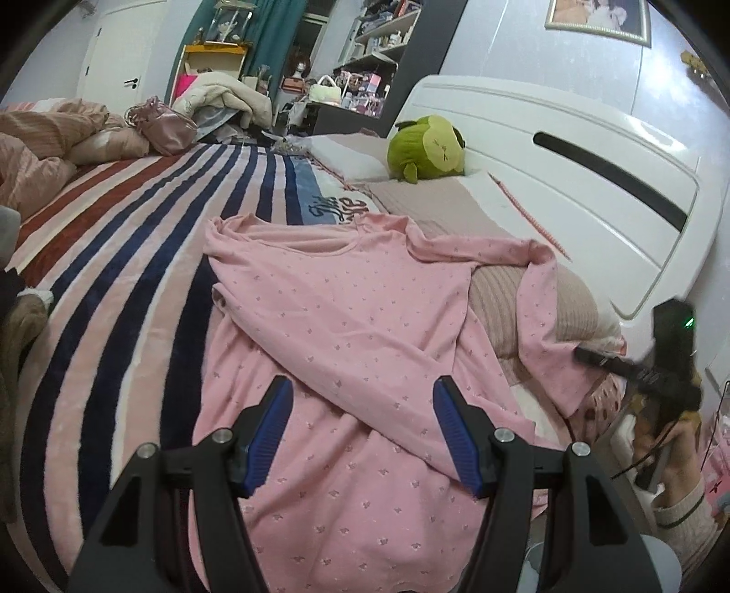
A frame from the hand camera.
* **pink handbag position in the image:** (159, 127)
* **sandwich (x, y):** Not in frame
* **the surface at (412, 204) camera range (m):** 0.596
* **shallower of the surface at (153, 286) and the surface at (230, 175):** surface at (153, 286)
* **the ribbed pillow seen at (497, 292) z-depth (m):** 0.347
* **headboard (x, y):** (570, 151)
